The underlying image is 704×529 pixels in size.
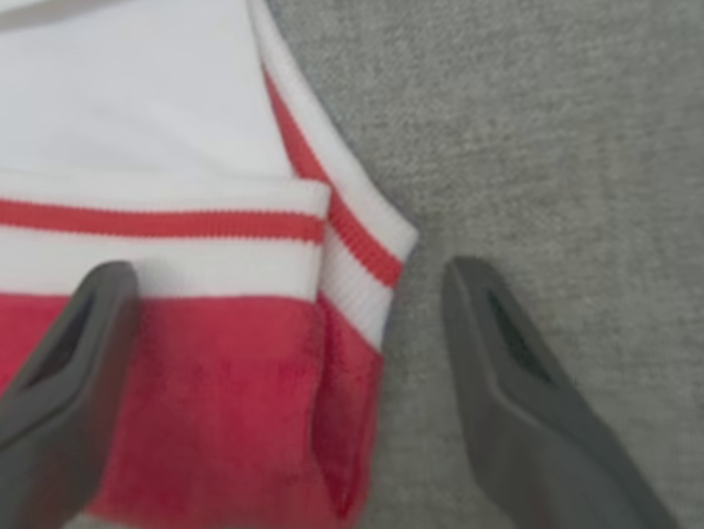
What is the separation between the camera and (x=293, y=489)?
9.7 cm

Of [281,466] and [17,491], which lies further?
[281,466]

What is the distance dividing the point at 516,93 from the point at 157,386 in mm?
60

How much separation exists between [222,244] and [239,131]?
16mm

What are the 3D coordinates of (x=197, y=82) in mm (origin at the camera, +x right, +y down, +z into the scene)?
(-22, -26, 106)

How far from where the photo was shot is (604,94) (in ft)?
0.304

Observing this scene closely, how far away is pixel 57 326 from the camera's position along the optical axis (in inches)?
3.45

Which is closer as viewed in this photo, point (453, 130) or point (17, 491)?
point (17, 491)

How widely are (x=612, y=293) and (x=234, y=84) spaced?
0.056 m

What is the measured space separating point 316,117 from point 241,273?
0.023m

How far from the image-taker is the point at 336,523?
0.097 metres

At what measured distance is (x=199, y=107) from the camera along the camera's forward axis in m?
0.105

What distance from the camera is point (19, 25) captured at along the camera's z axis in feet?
0.363

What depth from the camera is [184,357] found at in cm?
10.1

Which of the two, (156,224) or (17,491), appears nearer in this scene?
(17,491)

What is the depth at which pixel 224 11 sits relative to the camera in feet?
0.345

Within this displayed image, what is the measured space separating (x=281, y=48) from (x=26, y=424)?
59mm

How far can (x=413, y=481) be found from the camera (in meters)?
0.096

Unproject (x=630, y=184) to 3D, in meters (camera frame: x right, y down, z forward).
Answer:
(0.032, -0.010, 0.092)

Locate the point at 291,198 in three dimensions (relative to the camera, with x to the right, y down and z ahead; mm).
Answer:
(-8, -9, 100)
